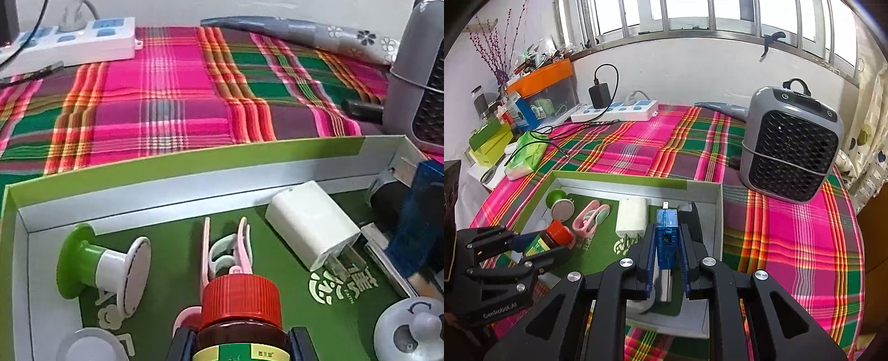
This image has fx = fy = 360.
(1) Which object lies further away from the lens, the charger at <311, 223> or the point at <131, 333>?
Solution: The charger at <311, 223>
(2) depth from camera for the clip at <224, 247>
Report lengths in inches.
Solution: About 6.3 inches
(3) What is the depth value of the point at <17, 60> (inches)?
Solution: About 11.9 inches
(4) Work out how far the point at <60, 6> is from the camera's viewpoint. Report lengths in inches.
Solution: About 18.1 inches
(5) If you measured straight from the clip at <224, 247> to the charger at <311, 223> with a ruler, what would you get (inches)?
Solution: About 1.7 inches
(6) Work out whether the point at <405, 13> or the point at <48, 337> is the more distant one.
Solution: The point at <405, 13>
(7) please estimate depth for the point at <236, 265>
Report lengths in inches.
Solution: About 5.9 inches
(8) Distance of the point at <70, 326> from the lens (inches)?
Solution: About 5.3 inches
